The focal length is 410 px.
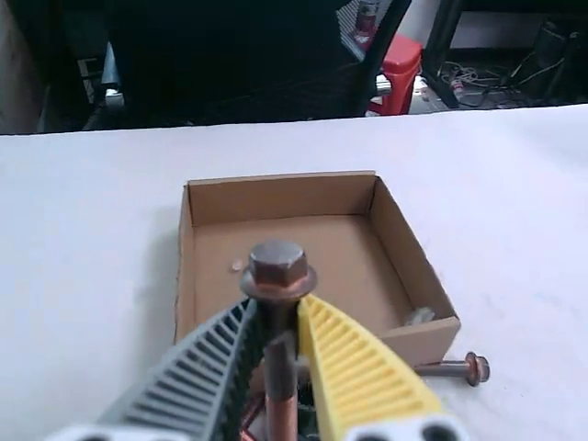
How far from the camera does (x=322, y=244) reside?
341 millimetres

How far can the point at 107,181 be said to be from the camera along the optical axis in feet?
1.069

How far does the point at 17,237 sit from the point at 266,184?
170mm

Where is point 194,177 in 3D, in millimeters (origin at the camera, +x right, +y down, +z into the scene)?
(-87, -39, 363)

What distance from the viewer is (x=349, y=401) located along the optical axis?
8.5 centimetres

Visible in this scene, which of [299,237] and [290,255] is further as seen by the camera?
[299,237]

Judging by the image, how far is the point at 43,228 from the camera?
0.909ft

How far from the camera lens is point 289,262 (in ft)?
0.357

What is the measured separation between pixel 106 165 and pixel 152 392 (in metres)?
0.294

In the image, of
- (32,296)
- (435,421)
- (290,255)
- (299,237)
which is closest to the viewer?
(435,421)

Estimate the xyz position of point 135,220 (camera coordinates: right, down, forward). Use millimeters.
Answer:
(-117, -1, 307)

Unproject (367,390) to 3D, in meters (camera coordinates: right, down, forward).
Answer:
(0.015, 0.035, 0.087)

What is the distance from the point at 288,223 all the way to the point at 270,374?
0.752 ft

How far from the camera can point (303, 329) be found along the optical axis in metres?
0.112

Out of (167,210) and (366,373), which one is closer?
(366,373)

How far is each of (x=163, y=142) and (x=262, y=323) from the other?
306 mm

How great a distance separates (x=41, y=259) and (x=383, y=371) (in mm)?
246

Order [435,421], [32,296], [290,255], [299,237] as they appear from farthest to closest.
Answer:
[299,237], [32,296], [290,255], [435,421]

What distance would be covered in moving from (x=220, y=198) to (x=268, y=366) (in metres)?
0.210

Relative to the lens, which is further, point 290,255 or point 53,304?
point 53,304

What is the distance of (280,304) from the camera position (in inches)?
4.39

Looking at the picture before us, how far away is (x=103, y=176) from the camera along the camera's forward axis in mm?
327

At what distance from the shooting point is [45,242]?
0.270 m
